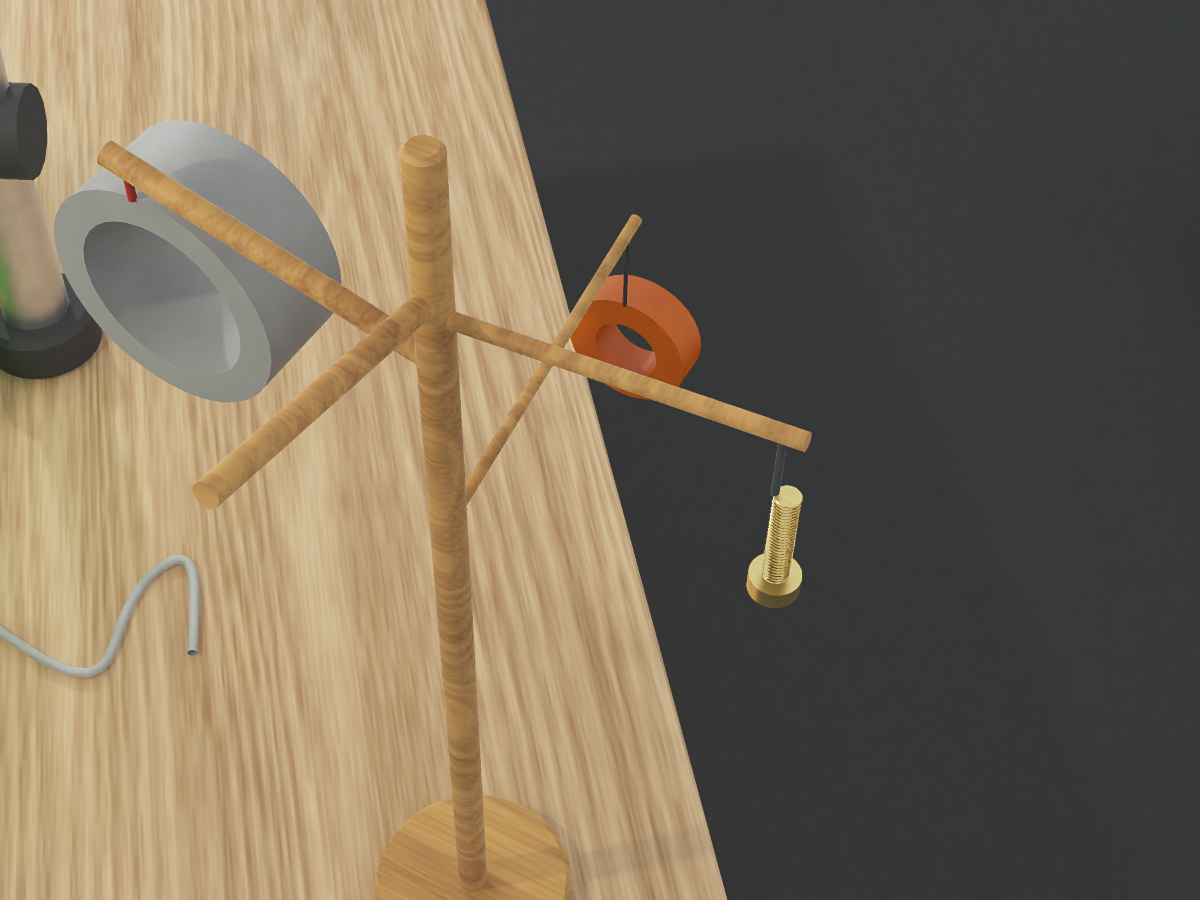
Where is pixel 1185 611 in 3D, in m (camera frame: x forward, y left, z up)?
(2.014, -0.675, -0.186)

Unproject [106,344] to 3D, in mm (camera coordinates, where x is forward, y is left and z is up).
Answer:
(1198, 339, 72)

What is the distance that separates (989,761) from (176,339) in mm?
1351

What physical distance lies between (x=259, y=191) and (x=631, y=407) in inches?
60.72

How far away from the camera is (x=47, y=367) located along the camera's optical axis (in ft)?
3.82

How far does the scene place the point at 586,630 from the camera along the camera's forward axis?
1053 mm

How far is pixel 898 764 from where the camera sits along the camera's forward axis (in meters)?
1.87

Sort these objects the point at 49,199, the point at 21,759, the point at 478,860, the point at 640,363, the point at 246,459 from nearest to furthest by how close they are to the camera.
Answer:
the point at 246,459 → the point at 640,363 → the point at 478,860 → the point at 21,759 → the point at 49,199

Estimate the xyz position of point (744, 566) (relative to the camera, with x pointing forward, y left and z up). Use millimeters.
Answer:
(2041, -169, -136)

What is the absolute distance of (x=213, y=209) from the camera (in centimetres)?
63.2

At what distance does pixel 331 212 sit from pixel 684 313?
21.93 inches

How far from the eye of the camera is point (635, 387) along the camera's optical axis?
22.71 inches

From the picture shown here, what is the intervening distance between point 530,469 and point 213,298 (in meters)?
0.42

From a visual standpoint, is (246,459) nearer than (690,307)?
Yes

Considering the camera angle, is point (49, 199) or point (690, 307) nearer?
point (49, 199)

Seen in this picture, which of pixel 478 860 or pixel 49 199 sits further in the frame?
pixel 49 199

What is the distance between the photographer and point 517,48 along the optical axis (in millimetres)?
2677

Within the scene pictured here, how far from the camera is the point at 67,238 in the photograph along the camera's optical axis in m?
0.69

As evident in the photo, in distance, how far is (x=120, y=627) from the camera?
104.0 cm

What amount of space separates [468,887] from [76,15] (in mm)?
865

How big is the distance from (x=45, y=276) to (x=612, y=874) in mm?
535

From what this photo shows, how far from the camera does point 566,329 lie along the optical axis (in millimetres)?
734

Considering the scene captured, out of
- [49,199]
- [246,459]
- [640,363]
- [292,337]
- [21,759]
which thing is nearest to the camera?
[246,459]
